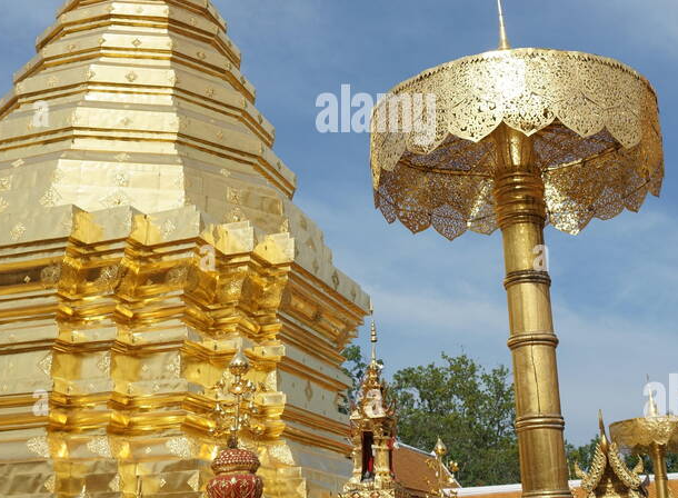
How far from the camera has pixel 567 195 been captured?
8.42 m

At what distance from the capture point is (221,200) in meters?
11.3

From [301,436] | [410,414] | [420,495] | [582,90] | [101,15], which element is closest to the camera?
[582,90]

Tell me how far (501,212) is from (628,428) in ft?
41.7

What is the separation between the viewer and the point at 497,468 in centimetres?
3933

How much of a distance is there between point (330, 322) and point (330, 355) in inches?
16.4

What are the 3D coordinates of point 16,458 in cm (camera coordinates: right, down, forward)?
(-303, 195, 925)

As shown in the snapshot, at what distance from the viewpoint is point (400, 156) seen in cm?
676

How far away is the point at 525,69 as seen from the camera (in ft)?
20.3

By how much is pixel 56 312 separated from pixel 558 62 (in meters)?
6.20

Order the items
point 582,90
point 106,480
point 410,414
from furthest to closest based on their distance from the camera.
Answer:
1. point 410,414
2. point 106,480
3. point 582,90

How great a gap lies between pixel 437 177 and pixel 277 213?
405 centimetres

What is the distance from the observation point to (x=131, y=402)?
989 centimetres

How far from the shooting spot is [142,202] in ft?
35.9

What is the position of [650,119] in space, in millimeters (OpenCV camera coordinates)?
(2277, -945, 6802)

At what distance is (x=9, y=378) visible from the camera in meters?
9.91

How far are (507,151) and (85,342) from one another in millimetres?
5529

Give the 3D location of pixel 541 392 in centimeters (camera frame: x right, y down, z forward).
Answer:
(125, 88, 592)

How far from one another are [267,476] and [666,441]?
34.6 ft

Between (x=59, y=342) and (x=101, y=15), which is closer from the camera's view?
(x=59, y=342)

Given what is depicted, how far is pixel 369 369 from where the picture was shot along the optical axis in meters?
7.55

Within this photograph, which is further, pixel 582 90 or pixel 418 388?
pixel 418 388
